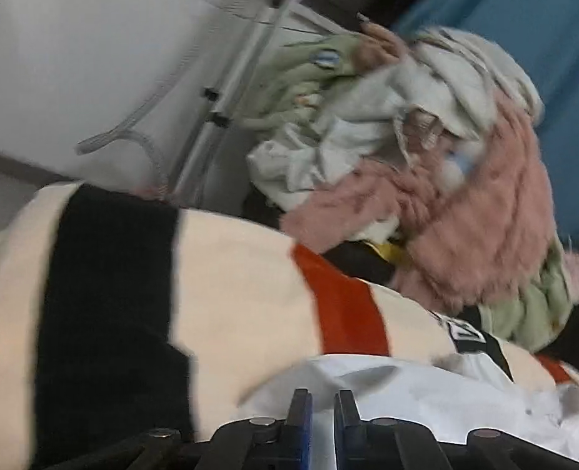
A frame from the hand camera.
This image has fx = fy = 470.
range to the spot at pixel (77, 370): 8 inches.
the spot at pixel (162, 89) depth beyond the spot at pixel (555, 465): 49 inches.
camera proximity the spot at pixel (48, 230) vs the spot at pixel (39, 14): The spot at pixel (48, 230).
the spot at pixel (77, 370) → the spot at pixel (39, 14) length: 54 inches.
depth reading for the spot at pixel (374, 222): 42 inches.
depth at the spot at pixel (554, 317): 50 inches.
